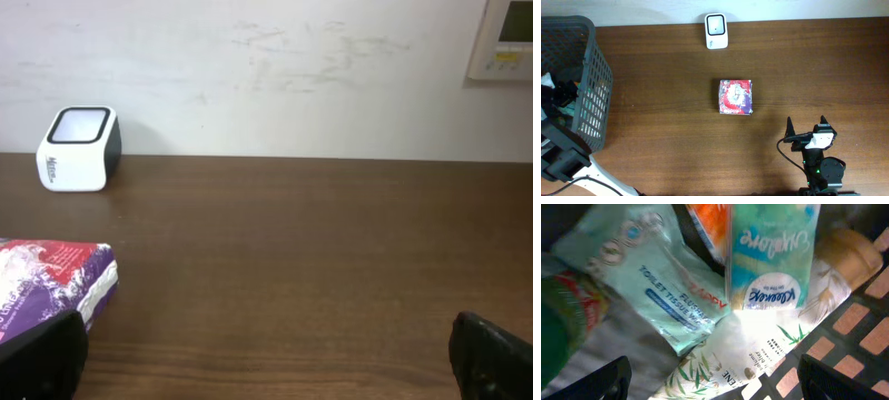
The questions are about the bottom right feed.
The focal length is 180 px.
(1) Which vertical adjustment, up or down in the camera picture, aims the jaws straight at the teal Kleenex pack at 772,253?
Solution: Go up.
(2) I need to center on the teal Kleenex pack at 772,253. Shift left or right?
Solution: Confirmed: right.
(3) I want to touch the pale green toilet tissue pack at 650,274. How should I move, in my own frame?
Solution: 4.5cm to the left, 3.6cm up and 4.7cm forward to reach the pale green toilet tissue pack at 650,274.
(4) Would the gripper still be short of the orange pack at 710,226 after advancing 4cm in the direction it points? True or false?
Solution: true
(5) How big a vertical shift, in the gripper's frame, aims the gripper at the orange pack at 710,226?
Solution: Estimate: 6.6cm up.
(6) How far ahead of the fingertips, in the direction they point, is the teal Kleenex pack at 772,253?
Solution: Looks like 2.9cm.
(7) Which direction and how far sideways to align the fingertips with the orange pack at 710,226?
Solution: 0.3cm to the left to line up with the orange pack at 710,226.
